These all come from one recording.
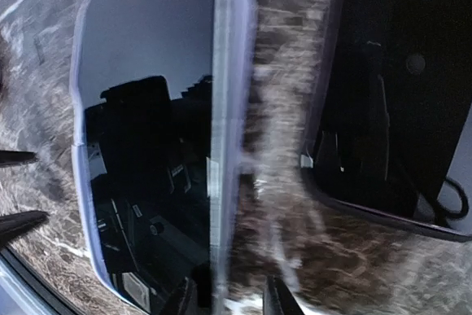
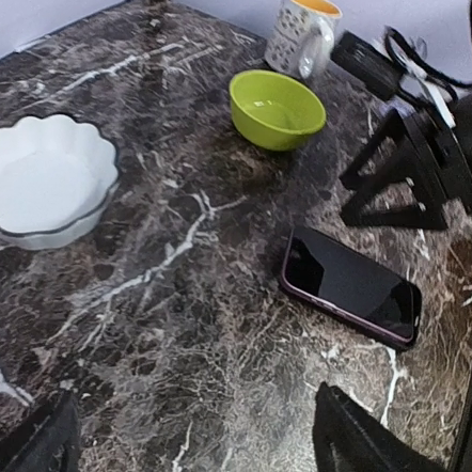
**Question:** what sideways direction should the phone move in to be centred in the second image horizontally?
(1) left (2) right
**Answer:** 1

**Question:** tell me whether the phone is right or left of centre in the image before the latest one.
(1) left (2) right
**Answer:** 1

